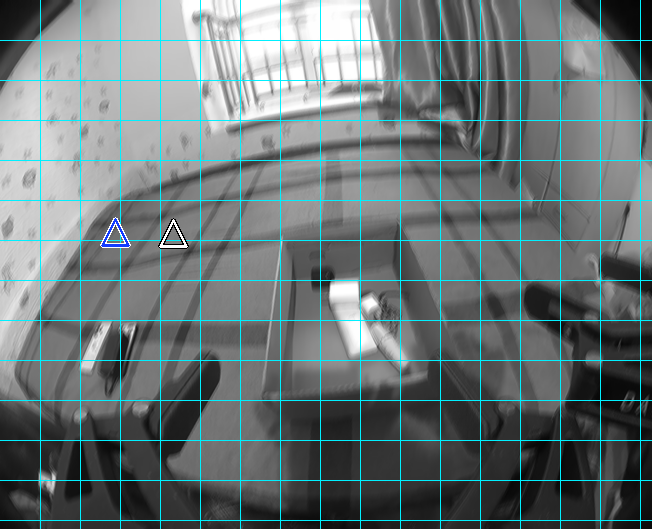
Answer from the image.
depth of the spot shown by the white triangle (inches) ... 30.3
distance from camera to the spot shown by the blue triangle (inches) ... 33.7
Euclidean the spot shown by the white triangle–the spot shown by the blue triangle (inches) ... 17.7
